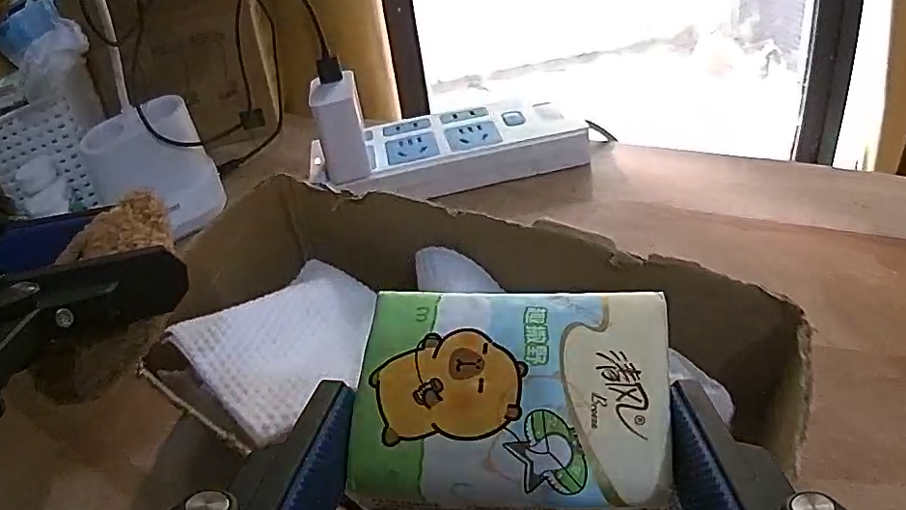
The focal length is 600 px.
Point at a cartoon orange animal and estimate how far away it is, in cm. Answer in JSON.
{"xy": [459, 382], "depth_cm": 11.4}
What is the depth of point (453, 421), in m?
0.110
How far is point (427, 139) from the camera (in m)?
0.395
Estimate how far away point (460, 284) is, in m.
0.241
